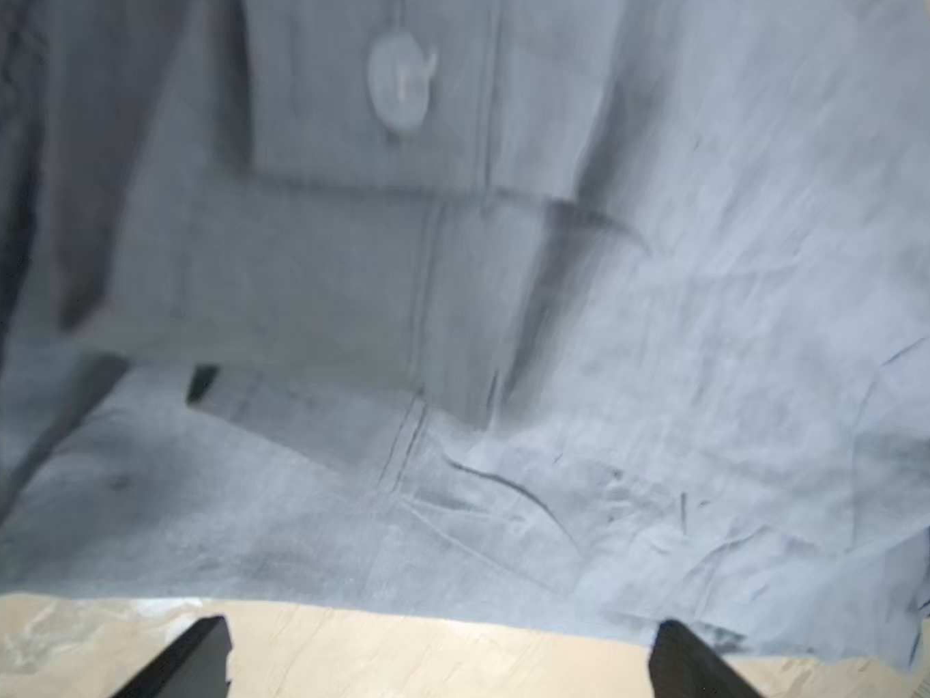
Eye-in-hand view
In the picture, would the grey cloth near (626, 342) be moved right or left to get to the button?

Left.

With the button as the fixed target, is the grey cloth near (626, 342) moved down or up in the image?

Up.

